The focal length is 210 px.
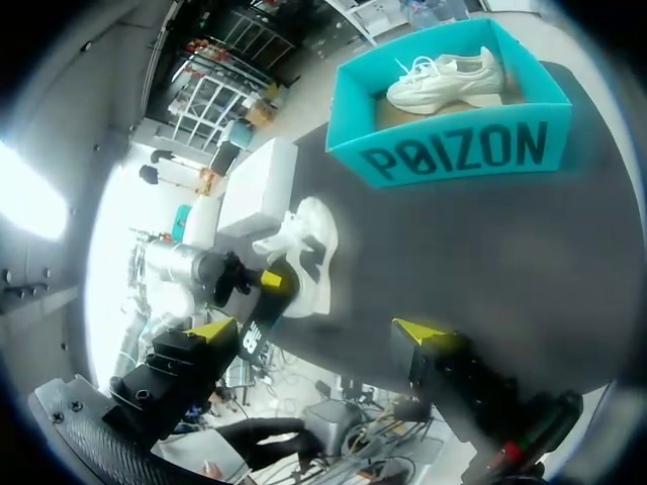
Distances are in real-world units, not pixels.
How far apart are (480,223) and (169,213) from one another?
471.9cm

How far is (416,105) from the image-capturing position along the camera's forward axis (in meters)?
0.355

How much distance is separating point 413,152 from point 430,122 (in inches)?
2.81

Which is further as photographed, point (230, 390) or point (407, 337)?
point (230, 390)

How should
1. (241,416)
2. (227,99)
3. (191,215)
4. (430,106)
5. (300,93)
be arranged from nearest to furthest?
(430,106) < (191,215) < (241,416) < (300,93) < (227,99)

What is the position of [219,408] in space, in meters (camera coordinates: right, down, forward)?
(-1.583, 2.687, 2.431)

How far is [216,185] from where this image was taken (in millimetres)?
4041

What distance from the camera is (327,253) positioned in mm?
473

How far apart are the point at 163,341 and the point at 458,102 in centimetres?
55.9

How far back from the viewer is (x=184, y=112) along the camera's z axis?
9.253ft

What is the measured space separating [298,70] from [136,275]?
3869mm

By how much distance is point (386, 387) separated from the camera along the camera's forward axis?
32.1cm

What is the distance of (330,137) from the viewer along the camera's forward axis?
34.8 cm

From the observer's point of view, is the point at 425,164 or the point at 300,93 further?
the point at 300,93

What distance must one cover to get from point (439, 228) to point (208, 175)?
16.025ft

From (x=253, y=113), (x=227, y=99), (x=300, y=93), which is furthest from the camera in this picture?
(x=227, y=99)

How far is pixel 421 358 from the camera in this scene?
0.213 ft

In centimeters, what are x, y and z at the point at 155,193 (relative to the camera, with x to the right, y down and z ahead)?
(-333.0, -103.3, 338.0)

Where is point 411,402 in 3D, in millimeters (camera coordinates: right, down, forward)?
(465, 779, 754)

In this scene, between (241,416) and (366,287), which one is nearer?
(366,287)

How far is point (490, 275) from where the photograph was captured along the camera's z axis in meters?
0.247

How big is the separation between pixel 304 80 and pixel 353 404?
3.825 m

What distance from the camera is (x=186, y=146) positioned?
12.510 ft
